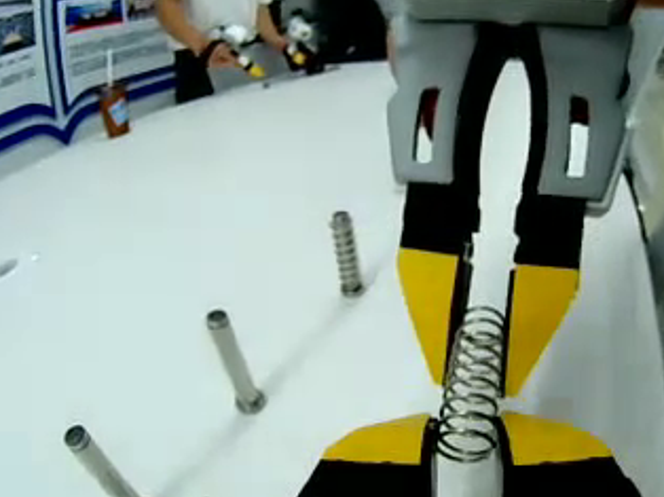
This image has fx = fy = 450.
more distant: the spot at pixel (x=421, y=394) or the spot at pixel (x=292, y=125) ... The spot at pixel (x=292, y=125)
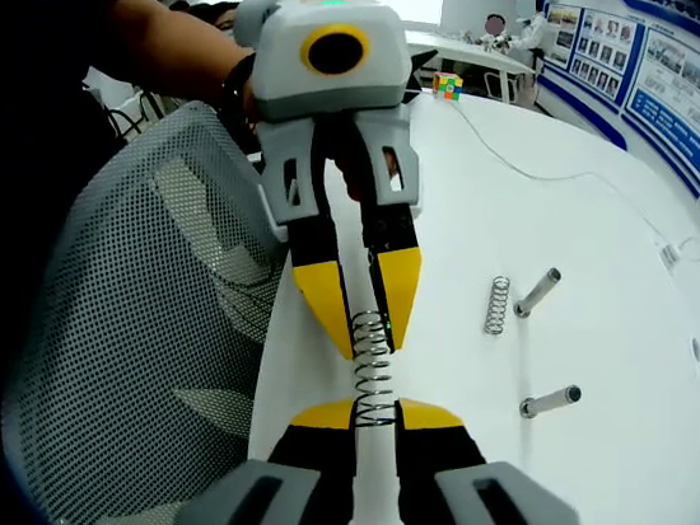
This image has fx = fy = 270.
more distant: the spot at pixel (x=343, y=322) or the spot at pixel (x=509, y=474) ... The spot at pixel (x=343, y=322)
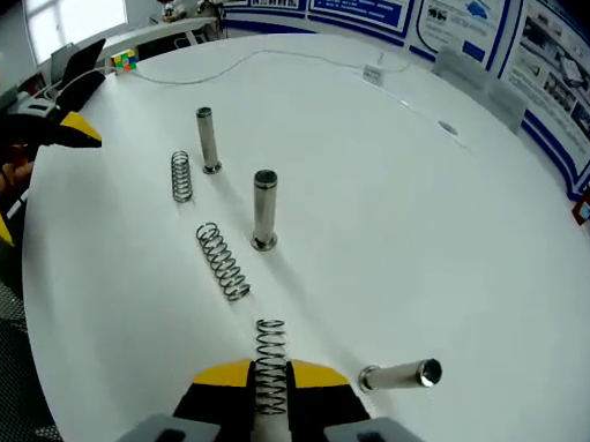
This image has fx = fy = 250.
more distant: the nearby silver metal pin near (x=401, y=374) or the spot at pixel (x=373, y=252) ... The spot at pixel (x=373, y=252)
